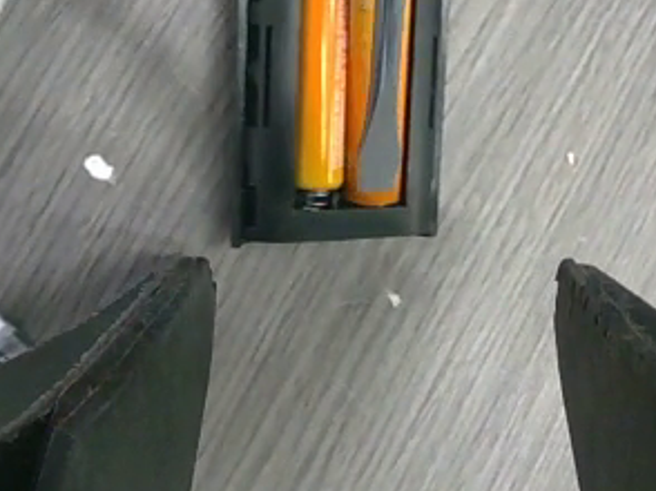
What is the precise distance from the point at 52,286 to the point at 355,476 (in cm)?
7.1

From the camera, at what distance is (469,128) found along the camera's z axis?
0.17 meters

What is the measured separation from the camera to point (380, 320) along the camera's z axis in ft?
0.57

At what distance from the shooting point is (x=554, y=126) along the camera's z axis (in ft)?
0.59

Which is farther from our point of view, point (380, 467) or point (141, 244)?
point (380, 467)

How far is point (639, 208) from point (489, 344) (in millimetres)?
47

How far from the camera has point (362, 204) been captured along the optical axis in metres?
0.16

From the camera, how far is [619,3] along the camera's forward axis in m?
0.18

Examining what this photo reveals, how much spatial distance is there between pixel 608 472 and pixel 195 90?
90 mm

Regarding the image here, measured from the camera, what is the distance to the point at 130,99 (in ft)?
0.49

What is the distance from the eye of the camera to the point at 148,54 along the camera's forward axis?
0.484 ft

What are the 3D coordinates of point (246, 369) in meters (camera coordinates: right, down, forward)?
(-0.015, 0.023, 0.166)

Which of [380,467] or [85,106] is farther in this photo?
[380,467]

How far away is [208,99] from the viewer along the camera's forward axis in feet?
0.50

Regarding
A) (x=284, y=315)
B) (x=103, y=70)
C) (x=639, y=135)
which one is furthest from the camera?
(x=639, y=135)

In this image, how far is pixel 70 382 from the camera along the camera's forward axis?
0.307 feet

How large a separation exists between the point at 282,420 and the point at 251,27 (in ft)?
0.24

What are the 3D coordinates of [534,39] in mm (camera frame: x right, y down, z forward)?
(42, -42, 175)

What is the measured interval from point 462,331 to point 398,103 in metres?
0.05

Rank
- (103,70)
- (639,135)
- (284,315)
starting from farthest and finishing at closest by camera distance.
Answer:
(639,135), (284,315), (103,70)

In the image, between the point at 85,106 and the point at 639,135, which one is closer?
the point at 85,106

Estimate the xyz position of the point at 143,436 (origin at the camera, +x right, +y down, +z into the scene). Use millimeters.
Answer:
(-22, 23, 111)

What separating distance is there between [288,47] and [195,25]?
0.02 meters
